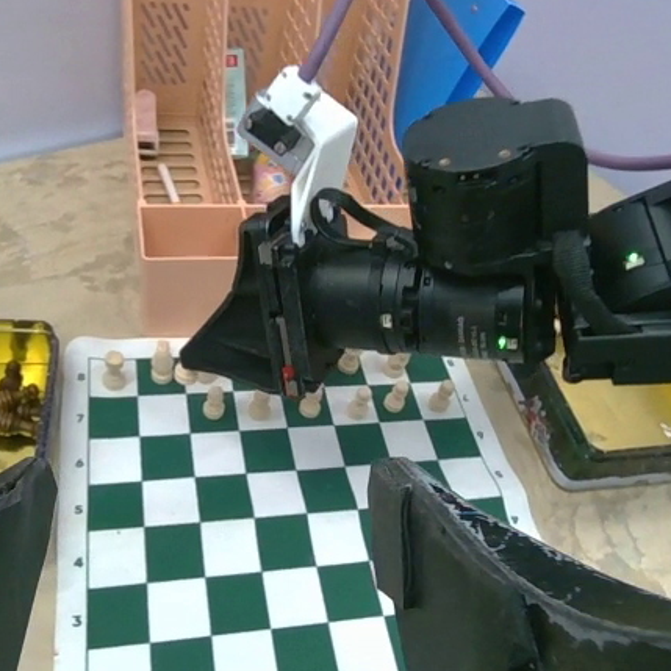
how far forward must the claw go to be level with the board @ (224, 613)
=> 8.2cm
